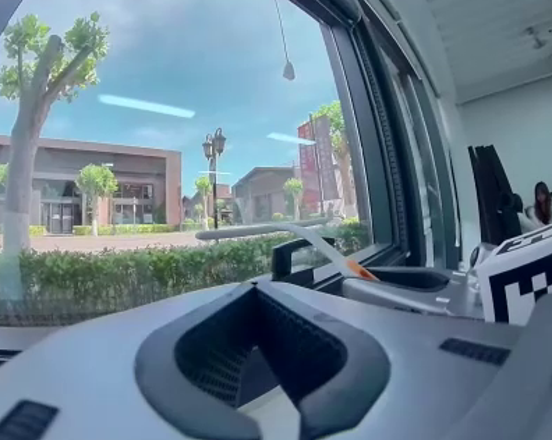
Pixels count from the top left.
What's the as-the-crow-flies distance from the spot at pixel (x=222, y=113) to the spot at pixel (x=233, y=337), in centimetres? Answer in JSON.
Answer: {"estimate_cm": 31.6}
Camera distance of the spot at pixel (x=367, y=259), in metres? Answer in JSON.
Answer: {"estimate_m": 0.439}
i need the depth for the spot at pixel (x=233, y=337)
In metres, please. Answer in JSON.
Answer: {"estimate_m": 0.092}
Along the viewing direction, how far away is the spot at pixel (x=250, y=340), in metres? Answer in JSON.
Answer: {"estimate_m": 0.106}
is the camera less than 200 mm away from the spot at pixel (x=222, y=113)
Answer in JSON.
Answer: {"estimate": false}
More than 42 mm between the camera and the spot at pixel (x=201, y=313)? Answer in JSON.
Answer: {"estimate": true}
